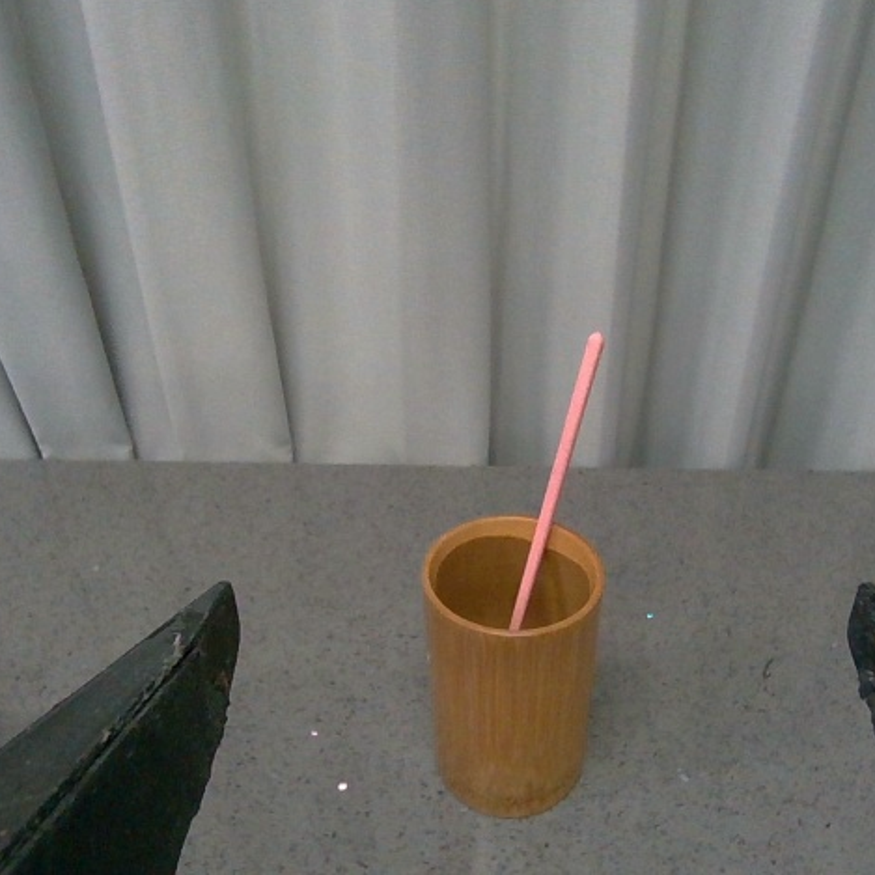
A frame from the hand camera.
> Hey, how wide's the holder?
2.9 inches
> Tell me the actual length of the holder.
5.8 inches
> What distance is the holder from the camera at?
12.5 inches
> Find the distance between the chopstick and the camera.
14.0 inches
